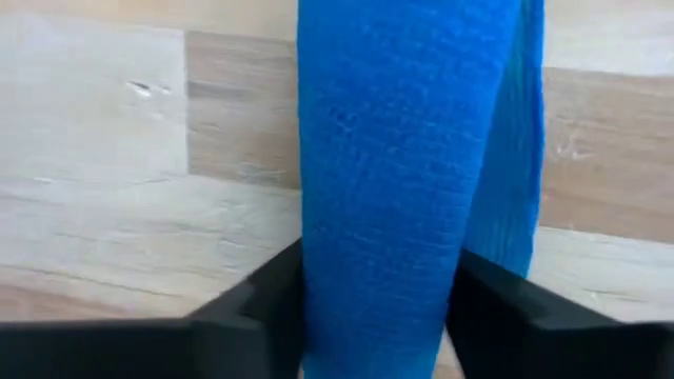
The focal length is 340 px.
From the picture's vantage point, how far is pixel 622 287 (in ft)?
0.334

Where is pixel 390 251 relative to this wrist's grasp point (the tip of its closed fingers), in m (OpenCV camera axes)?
(0.000, -0.006, -0.036)

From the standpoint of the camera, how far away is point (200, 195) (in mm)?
114

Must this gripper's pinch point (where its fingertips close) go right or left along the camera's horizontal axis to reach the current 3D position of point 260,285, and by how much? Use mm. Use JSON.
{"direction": "left", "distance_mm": 27}

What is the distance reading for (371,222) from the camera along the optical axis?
0.234ft

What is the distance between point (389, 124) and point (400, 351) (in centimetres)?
5.5

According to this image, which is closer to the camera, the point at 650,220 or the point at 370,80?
the point at 370,80

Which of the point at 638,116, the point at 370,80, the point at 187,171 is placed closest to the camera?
the point at 370,80

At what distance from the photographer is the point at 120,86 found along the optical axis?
0.108 metres

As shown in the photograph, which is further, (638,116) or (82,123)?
(82,123)

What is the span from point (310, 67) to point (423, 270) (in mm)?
48

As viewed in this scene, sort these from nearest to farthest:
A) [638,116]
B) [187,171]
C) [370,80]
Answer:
[370,80] → [638,116] → [187,171]

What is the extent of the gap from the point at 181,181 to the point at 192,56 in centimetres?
4.0

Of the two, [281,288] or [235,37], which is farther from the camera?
[235,37]

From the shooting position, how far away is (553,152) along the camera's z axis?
94 mm

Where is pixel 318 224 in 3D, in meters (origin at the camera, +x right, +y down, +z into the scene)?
(-0.005, 0.007, 0.074)

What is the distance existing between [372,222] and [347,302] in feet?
0.069

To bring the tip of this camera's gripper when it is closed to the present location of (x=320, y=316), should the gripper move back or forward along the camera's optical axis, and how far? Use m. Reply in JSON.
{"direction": "back", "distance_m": 0.027}

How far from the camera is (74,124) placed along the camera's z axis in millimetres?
114

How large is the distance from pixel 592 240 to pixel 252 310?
0.098 metres

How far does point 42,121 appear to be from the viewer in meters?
0.115

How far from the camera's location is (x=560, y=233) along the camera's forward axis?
0.100 meters

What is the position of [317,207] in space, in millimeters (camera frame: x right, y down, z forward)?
(-5, 4, 74)

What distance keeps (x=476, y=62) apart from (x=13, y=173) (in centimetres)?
15.8

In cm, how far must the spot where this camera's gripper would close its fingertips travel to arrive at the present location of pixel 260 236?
3.9

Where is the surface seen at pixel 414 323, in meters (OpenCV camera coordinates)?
(0.017, 0.031, 0.080)

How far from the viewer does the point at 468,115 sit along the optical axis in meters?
0.064
